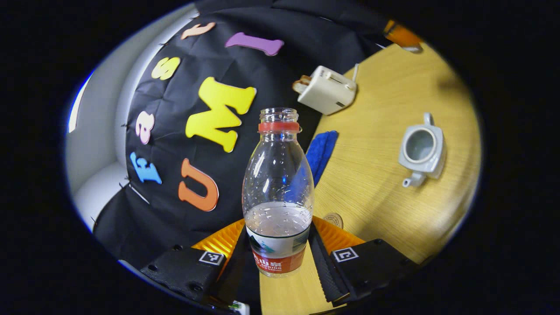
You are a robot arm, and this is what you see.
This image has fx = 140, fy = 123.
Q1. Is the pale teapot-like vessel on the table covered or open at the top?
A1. It is open at the top, with no lid on it.

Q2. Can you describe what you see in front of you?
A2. My gripper is around a clear plastic bottle above a wooden table with a teapot-like vessel, a toaster-like white object and a blue item, beside a black cloth covered in colourful letters.

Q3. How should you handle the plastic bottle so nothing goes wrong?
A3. I should keep it upright and grip it gently, so that it doesn't spill or get crushed.

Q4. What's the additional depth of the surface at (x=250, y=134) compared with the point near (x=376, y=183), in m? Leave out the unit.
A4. 0.34

